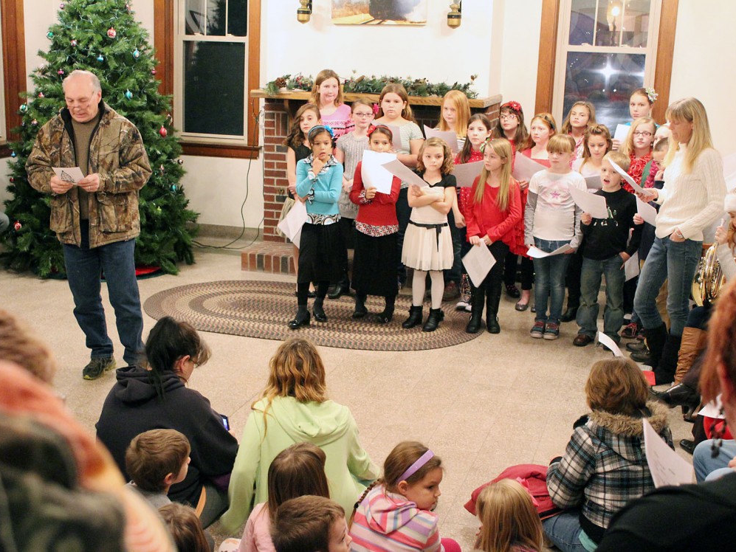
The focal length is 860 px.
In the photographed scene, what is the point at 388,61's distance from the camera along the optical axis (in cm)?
756

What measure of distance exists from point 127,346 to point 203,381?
0.47m

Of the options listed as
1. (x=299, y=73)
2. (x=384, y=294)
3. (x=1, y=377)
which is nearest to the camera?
(x=1, y=377)

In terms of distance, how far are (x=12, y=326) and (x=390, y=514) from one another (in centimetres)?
189

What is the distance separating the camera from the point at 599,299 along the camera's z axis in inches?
272

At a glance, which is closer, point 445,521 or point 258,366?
point 445,521

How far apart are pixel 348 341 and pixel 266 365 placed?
2.32ft

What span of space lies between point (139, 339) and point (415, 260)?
1.94 metres

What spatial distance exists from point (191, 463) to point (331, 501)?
1.08 metres

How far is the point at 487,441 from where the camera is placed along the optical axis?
4096mm

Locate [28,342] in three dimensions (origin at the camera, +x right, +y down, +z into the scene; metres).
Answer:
(-0.39, 0.08, 0.98)

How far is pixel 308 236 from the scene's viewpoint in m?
5.71

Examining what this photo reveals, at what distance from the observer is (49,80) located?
7.07 m

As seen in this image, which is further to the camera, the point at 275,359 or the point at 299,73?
the point at 299,73

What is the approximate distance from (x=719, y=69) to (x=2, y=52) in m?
6.16

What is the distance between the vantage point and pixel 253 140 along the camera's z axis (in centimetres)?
839

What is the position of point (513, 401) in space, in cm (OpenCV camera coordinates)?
(79, 68, 466)

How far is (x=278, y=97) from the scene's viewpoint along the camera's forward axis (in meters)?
7.29

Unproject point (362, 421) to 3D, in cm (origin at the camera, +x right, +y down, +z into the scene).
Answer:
(-3, 72, 430)

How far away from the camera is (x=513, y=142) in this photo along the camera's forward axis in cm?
656

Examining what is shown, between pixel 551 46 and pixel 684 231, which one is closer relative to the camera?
pixel 684 231

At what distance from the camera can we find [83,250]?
463 cm

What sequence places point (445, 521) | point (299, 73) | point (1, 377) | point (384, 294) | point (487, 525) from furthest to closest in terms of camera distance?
point (299, 73)
point (384, 294)
point (445, 521)
point (487, 525)
point (1, 377)
